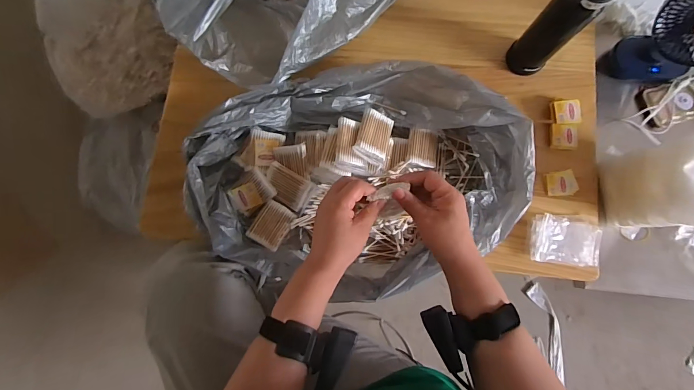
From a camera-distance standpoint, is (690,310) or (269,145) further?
(690,310)

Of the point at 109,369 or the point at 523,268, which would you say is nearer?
the point at 523,268

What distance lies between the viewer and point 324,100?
1.932 feet

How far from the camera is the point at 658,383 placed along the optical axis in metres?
1.041

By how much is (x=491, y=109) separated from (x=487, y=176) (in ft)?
0.352

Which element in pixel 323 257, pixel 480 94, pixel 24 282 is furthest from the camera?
pixel 24 282

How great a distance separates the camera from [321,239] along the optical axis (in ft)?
1.372

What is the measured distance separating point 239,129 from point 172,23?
188 mm

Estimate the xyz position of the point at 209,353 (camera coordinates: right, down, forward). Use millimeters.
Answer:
(-178, 206, 457)

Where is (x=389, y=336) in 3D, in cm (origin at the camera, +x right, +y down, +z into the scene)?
(12.6, 41.5, 103.3)

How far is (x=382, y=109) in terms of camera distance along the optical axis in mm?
588

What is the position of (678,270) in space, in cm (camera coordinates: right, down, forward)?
(62.0, 14.1, 65.8)

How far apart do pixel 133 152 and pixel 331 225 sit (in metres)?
0.743

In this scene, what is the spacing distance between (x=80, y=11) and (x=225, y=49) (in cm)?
48.4

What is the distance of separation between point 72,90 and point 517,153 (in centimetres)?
105.0

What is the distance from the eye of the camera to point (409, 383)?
465mm

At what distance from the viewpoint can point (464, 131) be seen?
0.594 m

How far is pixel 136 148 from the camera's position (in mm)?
904

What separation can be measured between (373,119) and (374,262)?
23.6 cm

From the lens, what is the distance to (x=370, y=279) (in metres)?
0.592

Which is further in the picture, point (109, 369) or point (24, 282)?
point (109, 369)

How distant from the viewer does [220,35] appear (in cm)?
58.6

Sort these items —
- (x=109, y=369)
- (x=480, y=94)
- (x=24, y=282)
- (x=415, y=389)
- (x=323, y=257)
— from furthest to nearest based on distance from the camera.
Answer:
(x=109, y=369) → (x=24, y=282) → (x=480, y=94) → (x=415, y=389) → (x=323, y=257)
